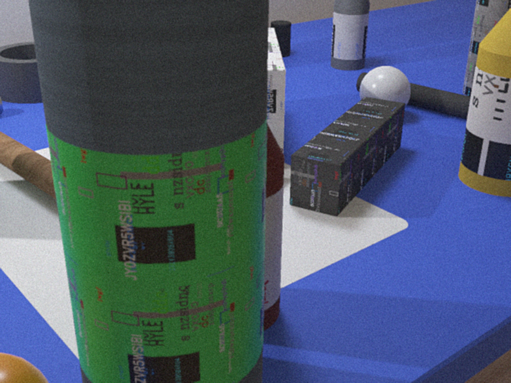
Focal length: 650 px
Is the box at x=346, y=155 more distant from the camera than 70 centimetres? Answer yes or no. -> No.
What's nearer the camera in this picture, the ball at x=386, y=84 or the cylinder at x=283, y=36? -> The ball.
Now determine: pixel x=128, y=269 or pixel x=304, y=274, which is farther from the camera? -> Pixel x=304, y=274.
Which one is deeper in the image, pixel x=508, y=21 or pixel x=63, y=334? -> Pixel x=508, y=21.
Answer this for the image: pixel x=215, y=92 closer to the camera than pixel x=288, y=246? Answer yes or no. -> Yes.
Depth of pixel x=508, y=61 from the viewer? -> 50.3 centimetres.
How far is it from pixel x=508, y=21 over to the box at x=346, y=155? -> 16.5 centimetres.
